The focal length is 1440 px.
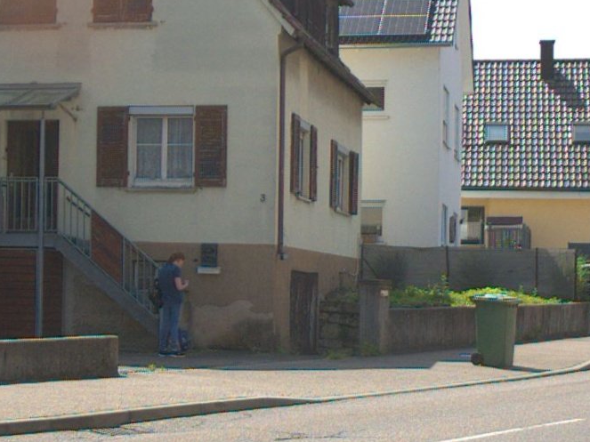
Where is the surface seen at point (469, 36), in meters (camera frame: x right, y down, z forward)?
(5.08, -5.14, 41.96)

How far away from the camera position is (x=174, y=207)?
24.7 m

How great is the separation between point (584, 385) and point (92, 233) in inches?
380

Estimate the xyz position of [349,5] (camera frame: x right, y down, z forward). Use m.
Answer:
(1.16, -4.39, 30.91)

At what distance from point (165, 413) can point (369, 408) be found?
232 centimetres

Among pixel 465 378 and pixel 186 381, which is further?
pixel 465 378

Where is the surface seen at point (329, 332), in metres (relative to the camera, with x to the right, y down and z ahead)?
(0.68, 2.08, 28.12)

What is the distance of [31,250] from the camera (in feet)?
78.9

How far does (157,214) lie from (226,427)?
458 inches

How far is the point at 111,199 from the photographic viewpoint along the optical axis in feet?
81.8

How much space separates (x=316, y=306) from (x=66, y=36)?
6.89 m

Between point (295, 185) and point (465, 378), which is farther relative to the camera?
point (295, 185)

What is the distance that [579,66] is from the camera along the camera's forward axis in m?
51.7

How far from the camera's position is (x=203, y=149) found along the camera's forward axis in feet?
80.7

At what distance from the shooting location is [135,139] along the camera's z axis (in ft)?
82.1

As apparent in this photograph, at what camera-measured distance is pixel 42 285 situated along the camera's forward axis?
2402 centimetres

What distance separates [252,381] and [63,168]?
8.34m

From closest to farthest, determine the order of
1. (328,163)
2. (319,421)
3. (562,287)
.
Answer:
(319,421) < (328,163) < (562,287)

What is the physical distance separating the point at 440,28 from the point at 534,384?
1783cm

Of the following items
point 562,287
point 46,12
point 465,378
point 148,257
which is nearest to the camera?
point 465,378

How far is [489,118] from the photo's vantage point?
50062 mm

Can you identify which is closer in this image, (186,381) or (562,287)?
(186,381)

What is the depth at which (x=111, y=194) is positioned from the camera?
81.8ft
